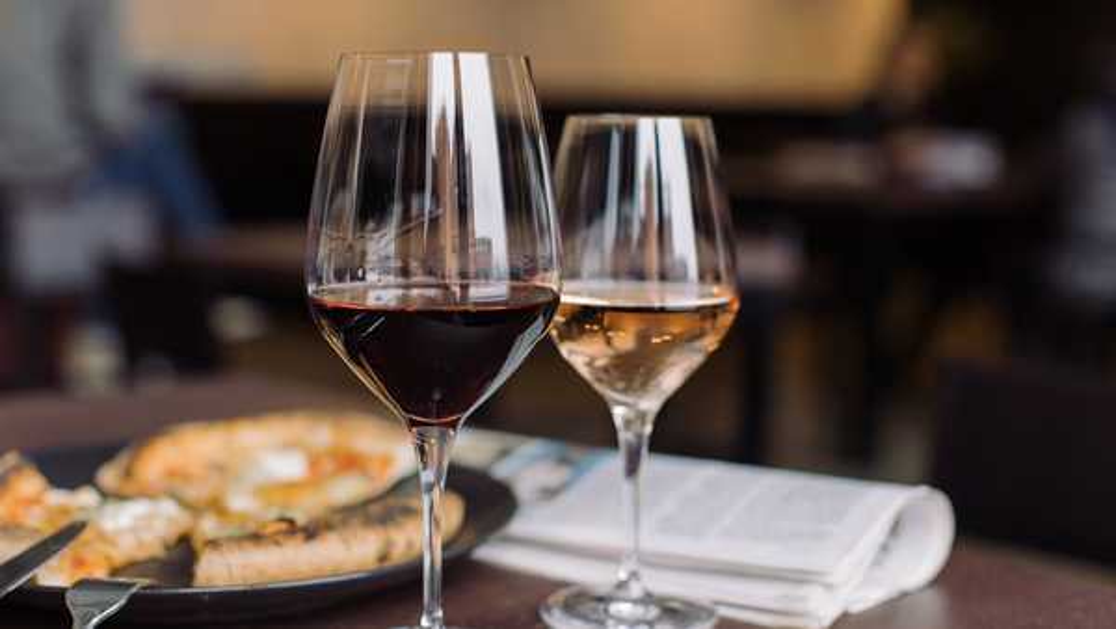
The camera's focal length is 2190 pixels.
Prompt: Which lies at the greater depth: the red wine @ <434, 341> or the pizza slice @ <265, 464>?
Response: the pizza slice

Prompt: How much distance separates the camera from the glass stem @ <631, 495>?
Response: Roughly 36.7 inches.

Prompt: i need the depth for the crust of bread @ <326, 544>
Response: 36.0 inches, roughly.

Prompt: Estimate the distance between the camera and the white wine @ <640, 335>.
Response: Close to 37.2 inches.

